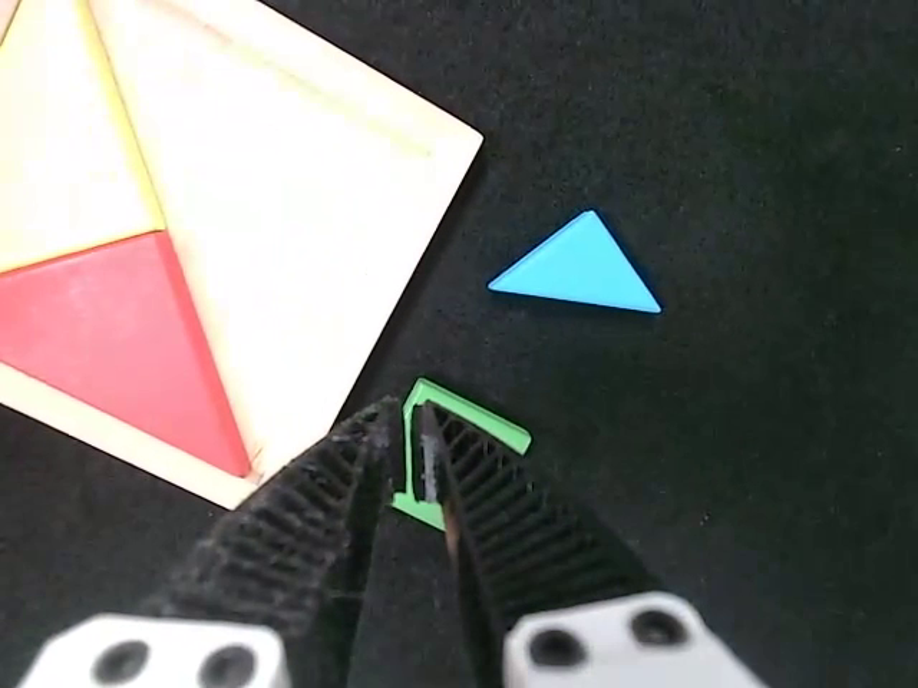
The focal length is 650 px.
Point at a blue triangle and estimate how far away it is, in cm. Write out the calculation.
Pixel: (578, 265)
Edges: (574, 302), (587, 211)
Size in pixels = sqrt((587 - 574)**2 + (302 - 211)**2) = 92 px
Real size ~ 2.4 cm
Depth = focal length * real size / size in pixels = 650 * 2.4 / 92 = 17.0 cm
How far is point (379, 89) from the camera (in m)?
0.167
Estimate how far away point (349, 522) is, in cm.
9.7
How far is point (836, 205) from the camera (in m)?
0.184
